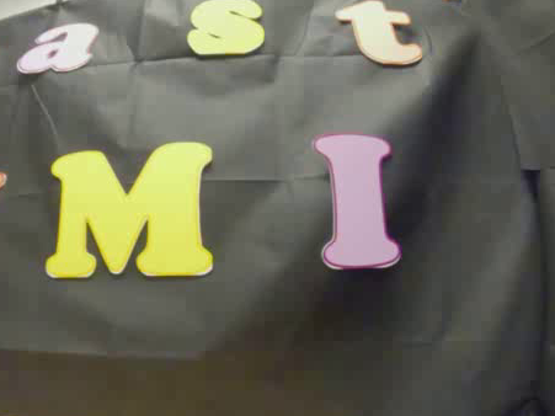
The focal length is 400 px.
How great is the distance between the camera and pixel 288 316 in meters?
0.719

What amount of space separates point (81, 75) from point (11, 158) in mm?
319

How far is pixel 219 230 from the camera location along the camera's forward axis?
2.563ft

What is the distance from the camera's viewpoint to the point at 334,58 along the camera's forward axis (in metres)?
0.988

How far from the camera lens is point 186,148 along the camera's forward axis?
0.859 meters

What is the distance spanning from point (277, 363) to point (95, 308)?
1.251 feet

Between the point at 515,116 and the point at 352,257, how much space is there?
63.2cm

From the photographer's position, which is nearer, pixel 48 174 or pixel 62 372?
pixel 62 372

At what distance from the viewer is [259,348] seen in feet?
2.300

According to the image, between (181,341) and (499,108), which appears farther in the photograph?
(499,108)

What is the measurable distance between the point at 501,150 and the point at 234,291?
0.734 m

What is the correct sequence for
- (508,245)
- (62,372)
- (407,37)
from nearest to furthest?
(62,372), (508,245), (407,37)

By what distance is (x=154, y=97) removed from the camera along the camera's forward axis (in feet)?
3.020

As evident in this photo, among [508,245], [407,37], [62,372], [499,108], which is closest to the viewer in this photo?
[62,372]

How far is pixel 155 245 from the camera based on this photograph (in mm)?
761

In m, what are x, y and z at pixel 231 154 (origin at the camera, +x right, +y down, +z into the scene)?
(-0.096, -0.136, 0.858)

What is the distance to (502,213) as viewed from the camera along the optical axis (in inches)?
31.14

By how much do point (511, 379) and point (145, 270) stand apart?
82.0 cm

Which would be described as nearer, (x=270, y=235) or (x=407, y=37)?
(x=270, y=235)

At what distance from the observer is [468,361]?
2.250 ft

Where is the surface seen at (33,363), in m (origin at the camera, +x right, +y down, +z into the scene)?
(-0.486, 0.332, 0.617)

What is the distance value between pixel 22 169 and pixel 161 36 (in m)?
0.567

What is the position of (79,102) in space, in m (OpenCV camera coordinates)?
(-0.488, -0.336, 0.898)
